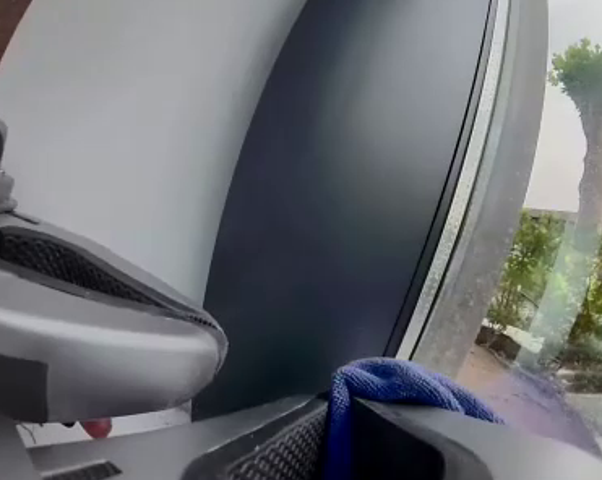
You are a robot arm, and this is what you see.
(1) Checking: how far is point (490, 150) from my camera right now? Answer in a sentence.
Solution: The z-distance from the camera to point (490, 150) is 127 millimeters.
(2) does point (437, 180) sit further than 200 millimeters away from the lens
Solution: no
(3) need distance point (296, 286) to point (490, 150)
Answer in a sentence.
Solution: The 3D distance between point (296, 286) and point (490, 150) comes to 150 millimeters.
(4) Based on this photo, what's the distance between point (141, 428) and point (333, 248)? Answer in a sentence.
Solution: Point (141, 428) and point (333, 248) are 198 millimeters apart.
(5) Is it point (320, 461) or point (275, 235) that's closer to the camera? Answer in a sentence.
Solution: Weighing point (320, 461) against point (275, 235) for camera distance, the nearer is point (320, 461).
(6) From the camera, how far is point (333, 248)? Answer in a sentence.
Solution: By my estimate, point (333, 248) is 129 millimeters from the camera.
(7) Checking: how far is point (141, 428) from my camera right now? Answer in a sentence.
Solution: The camera sees point (141, 428) at a depth of 143 millimeters.
